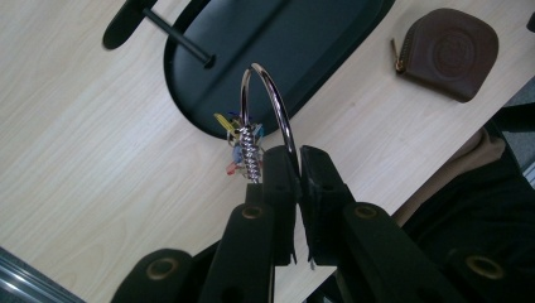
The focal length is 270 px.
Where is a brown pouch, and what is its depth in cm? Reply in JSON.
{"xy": [447, 59], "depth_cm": 31.1}
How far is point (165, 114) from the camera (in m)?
0.31
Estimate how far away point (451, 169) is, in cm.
41.7
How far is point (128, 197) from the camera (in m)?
0.32
